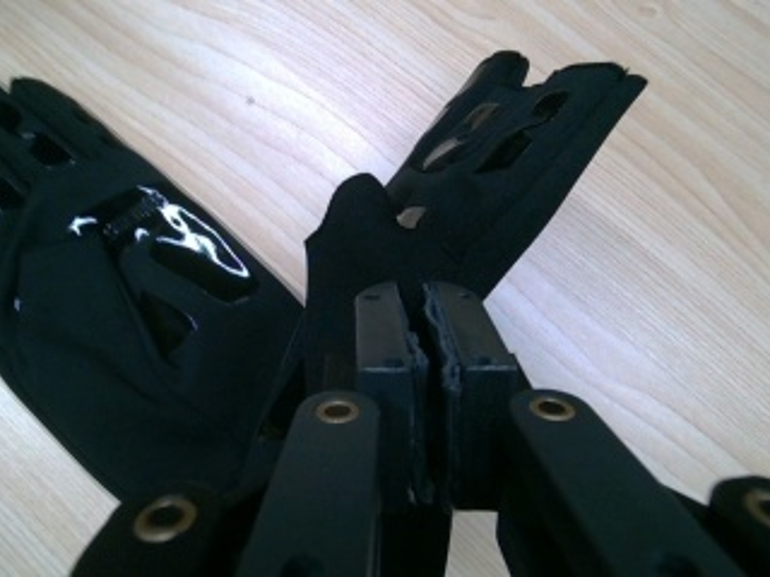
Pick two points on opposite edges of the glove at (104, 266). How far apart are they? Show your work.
True size: about 9.6 cm
Endpoints: (1, 373), (178, 190)
Apparent size = sqrt((178 - 1)^2 + (373 - 190)^2) = 255 px
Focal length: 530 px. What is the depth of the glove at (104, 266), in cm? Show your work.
Distance from the camera = focal length * true size / apparent size = 530 * 9.6 / 255 = 20.0 cm
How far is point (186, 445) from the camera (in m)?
0.192
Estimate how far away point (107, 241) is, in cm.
20.6
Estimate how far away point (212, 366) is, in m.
0.198
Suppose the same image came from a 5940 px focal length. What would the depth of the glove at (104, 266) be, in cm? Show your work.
Distance from the camera = focal length * true size / apparent size = 5940 * 9.6 / 255 = 223.6 cm
